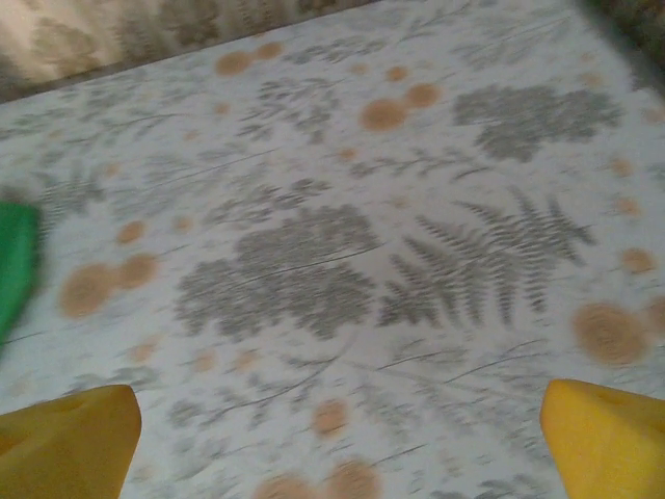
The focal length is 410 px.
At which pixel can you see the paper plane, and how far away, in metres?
(15, 268), 0.321 metres

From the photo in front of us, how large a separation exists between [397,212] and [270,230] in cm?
9.8

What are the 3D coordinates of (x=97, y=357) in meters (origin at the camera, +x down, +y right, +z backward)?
(0.076, -0.168, -0.283)

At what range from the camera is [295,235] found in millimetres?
310

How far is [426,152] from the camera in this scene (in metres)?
0.331

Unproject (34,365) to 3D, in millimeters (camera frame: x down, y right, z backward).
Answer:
(83, -215, -286)

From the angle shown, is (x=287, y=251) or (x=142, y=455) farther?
(x=287, y=251)

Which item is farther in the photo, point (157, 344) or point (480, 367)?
point (157, 344)

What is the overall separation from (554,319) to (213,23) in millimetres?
448

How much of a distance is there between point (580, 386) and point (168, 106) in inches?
16.72

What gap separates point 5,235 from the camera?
339 millimetres

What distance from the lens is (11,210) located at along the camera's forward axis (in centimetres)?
35.2

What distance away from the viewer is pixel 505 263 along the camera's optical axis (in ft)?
0.904

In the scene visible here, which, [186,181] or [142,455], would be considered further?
[186,181]

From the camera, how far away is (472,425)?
0.230 m

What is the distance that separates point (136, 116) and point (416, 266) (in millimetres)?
317

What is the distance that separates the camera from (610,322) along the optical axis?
247mm

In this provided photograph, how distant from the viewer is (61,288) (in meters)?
0.316
